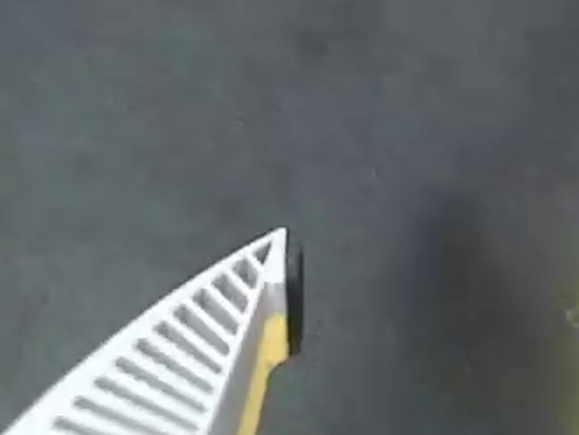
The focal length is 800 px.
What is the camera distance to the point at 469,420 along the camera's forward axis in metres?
0.159

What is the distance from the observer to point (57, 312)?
17.3cm

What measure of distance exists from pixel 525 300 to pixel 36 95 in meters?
0.110

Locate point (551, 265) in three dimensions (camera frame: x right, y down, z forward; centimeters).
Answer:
(5.1, 0.9, 15.6)

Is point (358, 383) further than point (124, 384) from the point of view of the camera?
Yes

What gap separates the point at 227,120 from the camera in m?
0.167

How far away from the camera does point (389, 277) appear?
16.1cm

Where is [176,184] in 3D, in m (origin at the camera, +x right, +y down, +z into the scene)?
(-0.023, -0.007, 0.169)

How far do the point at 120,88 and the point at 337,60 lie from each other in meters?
0.047

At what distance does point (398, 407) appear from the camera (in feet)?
0.528

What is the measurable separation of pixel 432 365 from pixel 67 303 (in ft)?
0.249

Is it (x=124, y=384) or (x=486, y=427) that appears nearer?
(x=124, y=384)

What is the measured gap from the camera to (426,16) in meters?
0.159

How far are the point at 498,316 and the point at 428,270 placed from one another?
16 millimetres

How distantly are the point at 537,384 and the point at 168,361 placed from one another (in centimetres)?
8.4

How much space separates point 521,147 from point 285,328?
6.7 cm

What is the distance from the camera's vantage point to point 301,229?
0.538 ft

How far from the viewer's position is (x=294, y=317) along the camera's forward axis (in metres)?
0.124

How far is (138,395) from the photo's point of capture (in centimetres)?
9.5

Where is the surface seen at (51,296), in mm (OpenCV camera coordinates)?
(-49, 16, 173)
